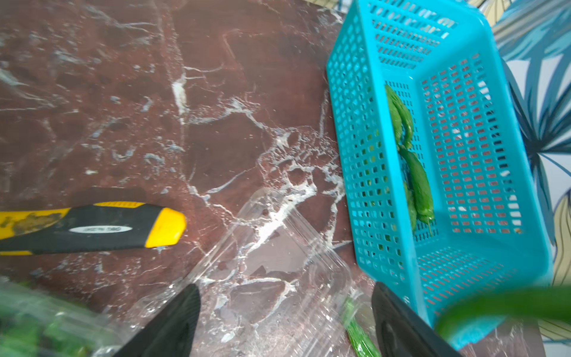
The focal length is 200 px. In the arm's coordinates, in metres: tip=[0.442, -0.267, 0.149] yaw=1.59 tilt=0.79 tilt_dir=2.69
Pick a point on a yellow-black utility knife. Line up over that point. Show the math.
Yellow-black utility knife: pixel (106, 226)
Where the gripper would land: (233, 255)
Gap right in the image ≈ -0.103 m
Gap up in the image ≈ 0.028 m
Image right, in the arm's axes = (cos(yaw), sin(yaw)) = (cos(1.59), sin(1.59)) = (-0.019, 1.000)
Image up, in the arm's axes = (-sin(yaw), cos(yaw)) = (-1.000, -0.019)
Move = gap right × image right + gap up × image up = -0.103 × (-0.019, 1.000) + 0.028 × (-1.000, -0.019) = (-0.026, -0.104) m
Goal = tip + move = (0.442, -0.267) + (-0.026, -0.104) = (0.416, -0.371) m
Length of the move = √((-0.026)² + (-0.104)²) = 0.107 m
Lined up already (within 0.02 m)? 0.107 ≥ 0.02, so no
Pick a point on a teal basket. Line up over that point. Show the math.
Teal basket: pixel (421, 46)
Where the gripper would land: (233, 255)
Gap right in the image ≈ 0.265 m
Gap up in the image ≈ 0.288 m
Image right, in the arm's axes = (cos(yaw), sin(yaw)) = (cos(1.59), sin(1.59)) = (-0.019, 1.000)
Image up, in the arm's axes = (-sin(yaw), cos(yaw)) = (-1.000, -0.019)
Move = gap right × image right + gap up × image up = 0.265 × (-0.019, 1.000) + 0.288 × (-1.000, -0.019) = (-0.293, 0.260) m
Goal = tip + move = (0.442, -0.267) + (-0.293, 0.260) = (0.149, -0.007) m
Length of the move = √((-0.293)² + 0.260²) = 0.392 m
Lined up already (within 0.02 m)? 0.392 ≥ 0.02, so no
